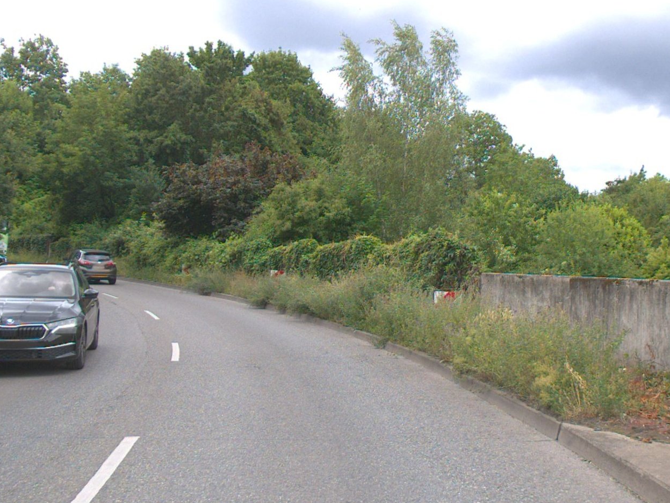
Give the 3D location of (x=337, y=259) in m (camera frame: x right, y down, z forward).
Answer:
(0.06, 0.21, 25.12)

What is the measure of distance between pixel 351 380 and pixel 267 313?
46.7ft

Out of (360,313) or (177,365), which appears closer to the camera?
(177,365)

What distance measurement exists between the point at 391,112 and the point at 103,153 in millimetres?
22733

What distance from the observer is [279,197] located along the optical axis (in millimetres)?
34279

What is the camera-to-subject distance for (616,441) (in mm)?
6691

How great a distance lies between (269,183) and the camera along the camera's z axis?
4056 cm

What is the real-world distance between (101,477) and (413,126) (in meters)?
29.3

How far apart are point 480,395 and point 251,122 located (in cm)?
4752

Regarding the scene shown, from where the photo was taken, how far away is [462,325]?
1241cm

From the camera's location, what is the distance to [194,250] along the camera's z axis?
1559 inches

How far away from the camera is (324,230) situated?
35016 mm

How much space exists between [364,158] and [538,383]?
29.3 metres

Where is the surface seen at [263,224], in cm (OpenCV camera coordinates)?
(-299, -110, 3673)

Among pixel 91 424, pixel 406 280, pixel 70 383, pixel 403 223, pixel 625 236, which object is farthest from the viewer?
pixel 625 236

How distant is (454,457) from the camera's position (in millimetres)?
6935

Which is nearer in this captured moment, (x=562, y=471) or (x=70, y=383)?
(x=562, y=471)

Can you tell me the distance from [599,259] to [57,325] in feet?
97.1

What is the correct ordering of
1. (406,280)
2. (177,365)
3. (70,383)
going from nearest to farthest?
1. (70,383)
2. (177,365)
3. (406,280)

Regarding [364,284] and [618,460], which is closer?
[618,460]

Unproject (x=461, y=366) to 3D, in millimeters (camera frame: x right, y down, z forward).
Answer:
(1633, 1409, 11122)

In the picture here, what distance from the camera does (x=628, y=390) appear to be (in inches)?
298

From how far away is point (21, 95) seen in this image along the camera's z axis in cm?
7961
